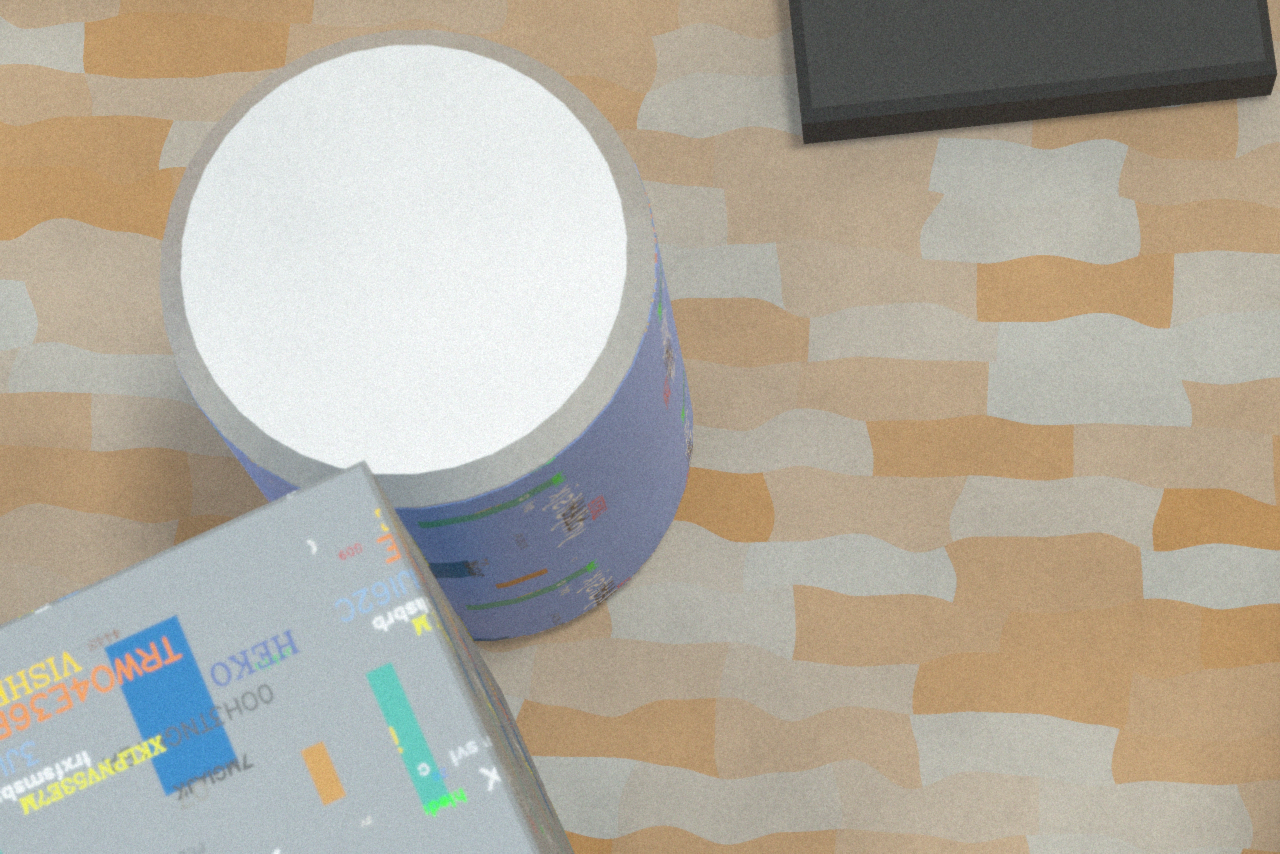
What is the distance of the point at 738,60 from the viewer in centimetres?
64.6

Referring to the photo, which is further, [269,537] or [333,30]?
[333,30]

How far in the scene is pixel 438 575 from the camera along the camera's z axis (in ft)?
1.86

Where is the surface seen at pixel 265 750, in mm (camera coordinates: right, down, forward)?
(-47, 41, 450)

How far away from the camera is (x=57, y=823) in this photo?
450mm

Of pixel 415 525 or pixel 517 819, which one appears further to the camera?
pixel 415 525

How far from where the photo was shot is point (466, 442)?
518 mm

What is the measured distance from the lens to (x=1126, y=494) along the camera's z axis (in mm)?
621

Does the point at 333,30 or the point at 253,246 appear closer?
the point at 253,246

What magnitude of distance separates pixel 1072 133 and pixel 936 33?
0.104 feet

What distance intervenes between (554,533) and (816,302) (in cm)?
9.5

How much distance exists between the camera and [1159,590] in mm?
617

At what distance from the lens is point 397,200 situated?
0.53m

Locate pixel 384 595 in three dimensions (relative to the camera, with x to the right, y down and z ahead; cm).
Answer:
(-3.2, 2.1, 45.4)

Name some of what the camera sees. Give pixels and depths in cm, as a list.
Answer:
- can (440, 314): 52.3 cm

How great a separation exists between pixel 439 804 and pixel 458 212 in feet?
0.37

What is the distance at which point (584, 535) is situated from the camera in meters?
0.57

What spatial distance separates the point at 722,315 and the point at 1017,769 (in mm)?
96
